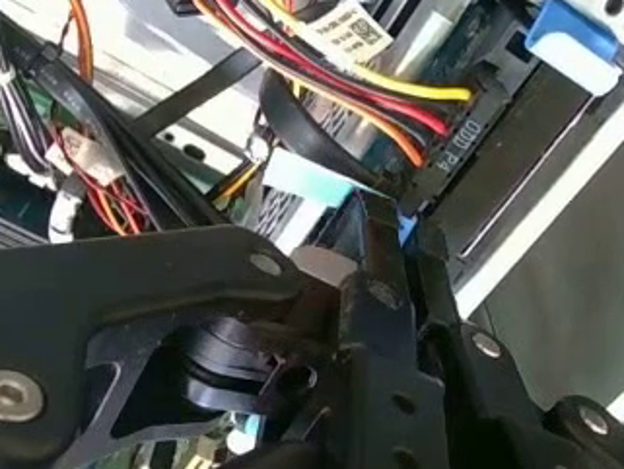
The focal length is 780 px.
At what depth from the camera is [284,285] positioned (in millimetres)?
114

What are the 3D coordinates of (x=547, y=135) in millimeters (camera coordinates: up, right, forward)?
(19, 46, 151)

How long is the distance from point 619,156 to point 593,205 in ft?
0.06

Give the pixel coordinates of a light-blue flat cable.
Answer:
(298, 180)

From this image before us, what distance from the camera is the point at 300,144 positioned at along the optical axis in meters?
0.16

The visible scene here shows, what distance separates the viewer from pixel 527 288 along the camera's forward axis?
267 mm

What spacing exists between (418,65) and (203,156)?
178mm

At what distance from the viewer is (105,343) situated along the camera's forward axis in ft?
0.29

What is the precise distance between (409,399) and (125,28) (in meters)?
0.24

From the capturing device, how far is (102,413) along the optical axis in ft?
0.31

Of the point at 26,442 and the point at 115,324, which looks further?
the point at 115,324

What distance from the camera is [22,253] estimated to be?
0.09 metres

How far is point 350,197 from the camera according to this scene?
6.03 inches

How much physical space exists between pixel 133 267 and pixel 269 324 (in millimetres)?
23

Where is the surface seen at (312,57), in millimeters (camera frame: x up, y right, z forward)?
(34, 0, 152)

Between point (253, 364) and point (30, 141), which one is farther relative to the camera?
point (30, 141)

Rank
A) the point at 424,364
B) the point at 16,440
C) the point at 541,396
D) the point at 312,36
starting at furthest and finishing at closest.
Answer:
the point at 541,396 > the point at 312,36 > the point at 424,364 > the point at 16,440

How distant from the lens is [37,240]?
11.27 inches
